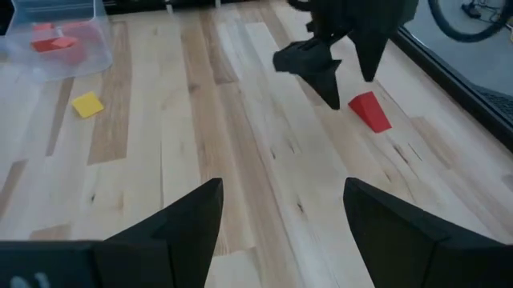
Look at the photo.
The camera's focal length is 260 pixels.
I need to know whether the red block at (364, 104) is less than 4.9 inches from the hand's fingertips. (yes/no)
No.
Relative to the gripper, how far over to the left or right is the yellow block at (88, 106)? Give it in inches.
Left 10.2 inches.
